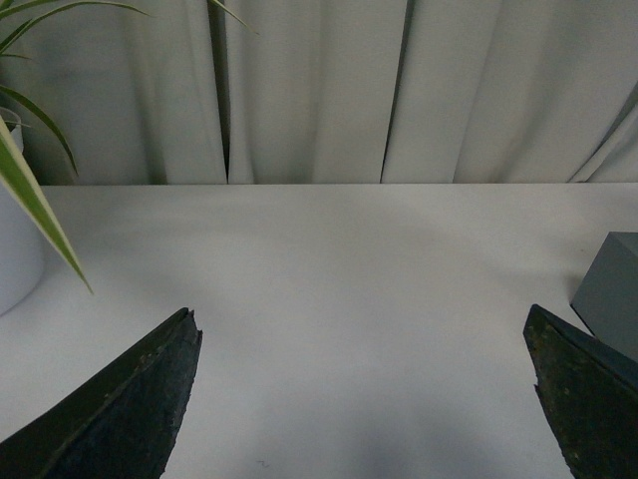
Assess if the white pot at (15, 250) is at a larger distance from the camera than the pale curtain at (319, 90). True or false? False
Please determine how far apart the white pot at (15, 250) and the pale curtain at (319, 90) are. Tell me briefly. 13.9 in or so.
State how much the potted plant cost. I can't tell the plant's price from the photo.
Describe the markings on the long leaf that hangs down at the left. The leaf is green with a paler, yellowish stripe running along its length.
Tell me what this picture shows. A mostly bare white tabletop in front of a pale curtain, with a potted plant at the left, a dark gray boxy object at the right, and two dark gripper fingers reaching in from the lower corners.
